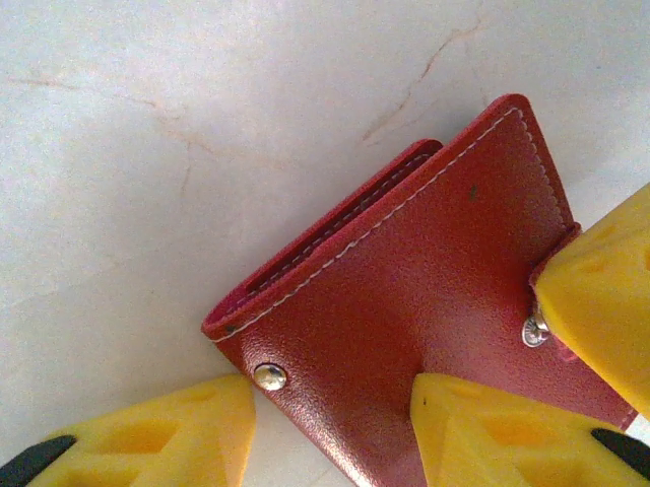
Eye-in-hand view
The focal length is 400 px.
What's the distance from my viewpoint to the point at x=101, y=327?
It's roughly 78 millimeters from the lens.
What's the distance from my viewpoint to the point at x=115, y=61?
It's roughly 71 millimeters from the lens.
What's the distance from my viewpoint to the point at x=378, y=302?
It's roughly 83 millimeters from the lens.
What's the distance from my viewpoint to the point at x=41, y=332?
It's roughly 75 millimeters from the lens.
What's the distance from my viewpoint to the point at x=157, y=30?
It's roughly 73 millimeters from the lens.
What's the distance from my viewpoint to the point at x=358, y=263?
It's roughly 80 millimeters from the lens.
